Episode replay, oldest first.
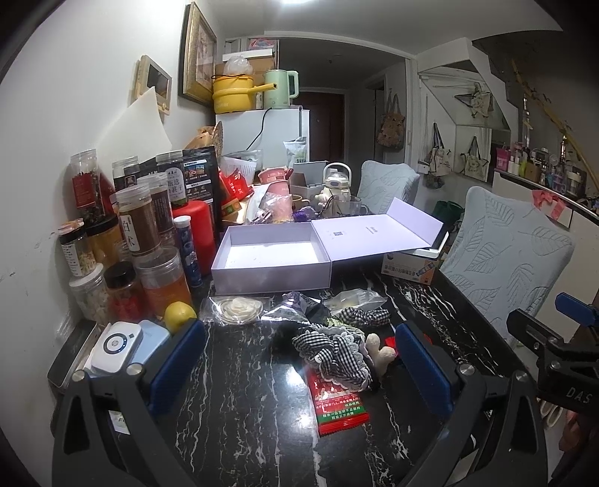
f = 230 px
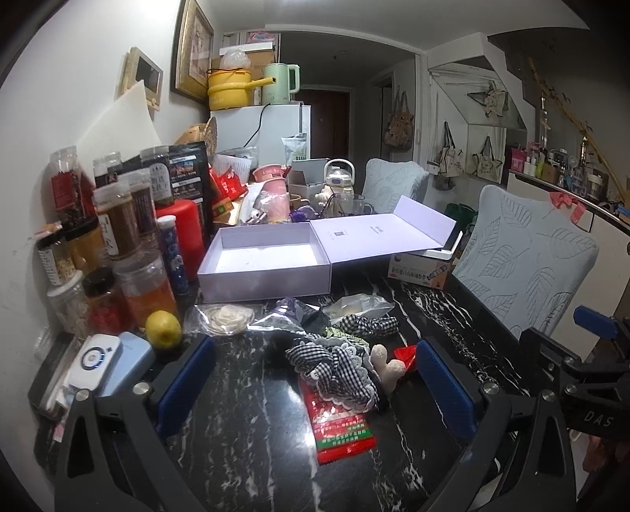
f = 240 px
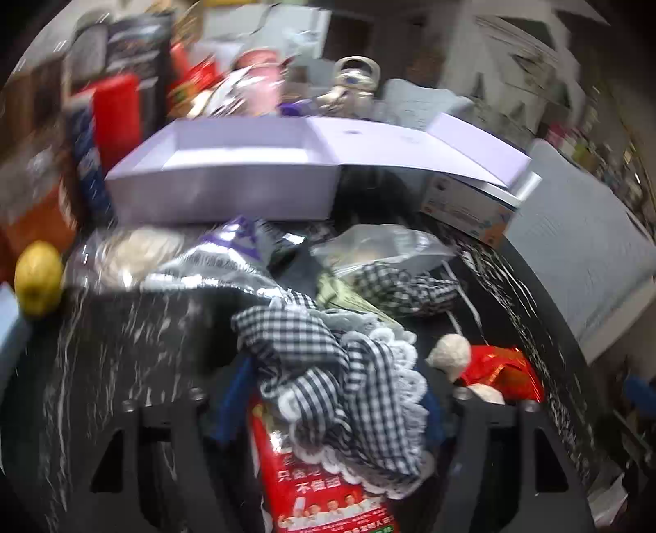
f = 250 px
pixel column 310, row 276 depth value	0.184 meters
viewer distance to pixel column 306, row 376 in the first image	0.269 meters
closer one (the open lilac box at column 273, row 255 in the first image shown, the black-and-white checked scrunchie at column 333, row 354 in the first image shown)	the black-and-white checked scrunchie
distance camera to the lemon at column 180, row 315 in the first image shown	0.301 meters
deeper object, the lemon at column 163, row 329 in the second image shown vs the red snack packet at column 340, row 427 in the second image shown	the lemon
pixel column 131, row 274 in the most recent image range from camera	0.141 meters
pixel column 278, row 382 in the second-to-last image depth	0.260 meters
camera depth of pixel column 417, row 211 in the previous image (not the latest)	0.511 meters
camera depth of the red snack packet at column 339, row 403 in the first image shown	0.221 meters
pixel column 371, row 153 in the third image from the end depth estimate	3.132 meters
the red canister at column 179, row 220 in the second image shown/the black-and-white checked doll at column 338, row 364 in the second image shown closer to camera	the black-and-white checked doll
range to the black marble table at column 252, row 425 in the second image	0.207 meters
